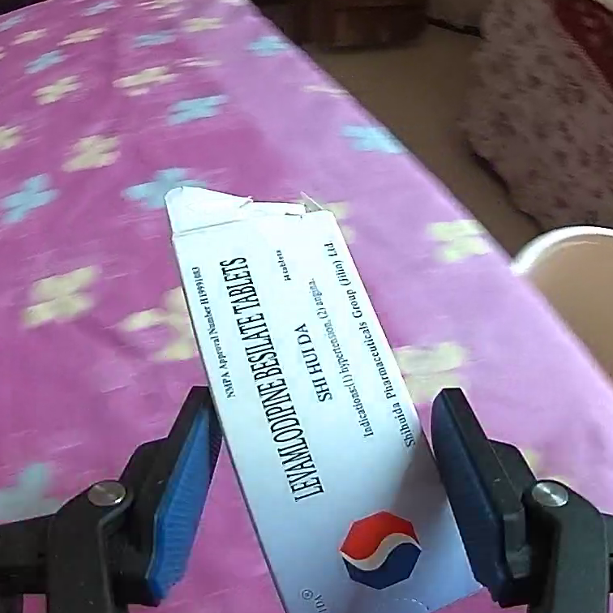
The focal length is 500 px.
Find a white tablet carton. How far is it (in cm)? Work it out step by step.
Location: (299, 405)
Edges: (223, 431), (400, 369)
Apparent span = √((400 - 223)² + (431 - 369)²) = 188 px
Real span ≈ 4.3 cm
Depth = focal length × real span / apparent span = 500 × 4.3 / 188 = 11.4 cm
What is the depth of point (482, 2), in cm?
138.3
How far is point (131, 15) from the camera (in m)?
0.466
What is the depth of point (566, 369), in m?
0.225
